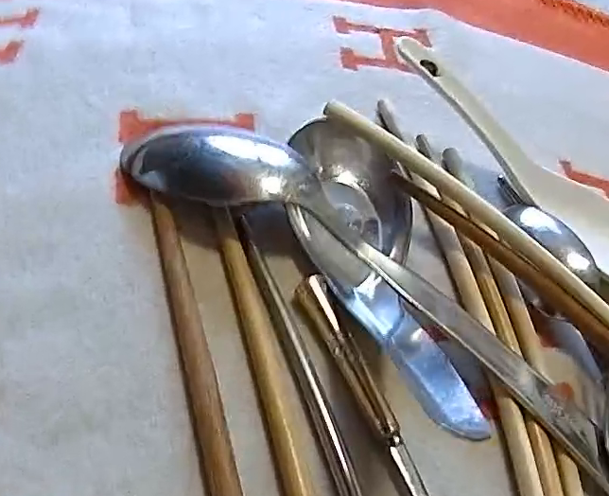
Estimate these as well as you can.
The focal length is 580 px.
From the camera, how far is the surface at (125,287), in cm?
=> around 14.9 cm
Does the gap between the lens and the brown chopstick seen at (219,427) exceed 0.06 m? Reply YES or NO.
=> YES
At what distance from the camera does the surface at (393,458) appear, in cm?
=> around 13.6 cm
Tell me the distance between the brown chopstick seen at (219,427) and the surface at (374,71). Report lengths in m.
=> around 0.165 m
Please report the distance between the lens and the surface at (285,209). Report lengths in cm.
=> around 16.8 cm
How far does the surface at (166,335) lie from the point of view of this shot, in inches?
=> around 5.6 in
